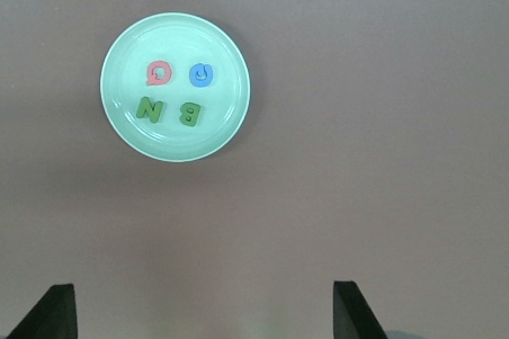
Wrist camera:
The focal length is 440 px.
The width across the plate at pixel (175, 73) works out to 19.7 cm.
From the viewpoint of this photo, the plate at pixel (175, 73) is 59.3 cm away.
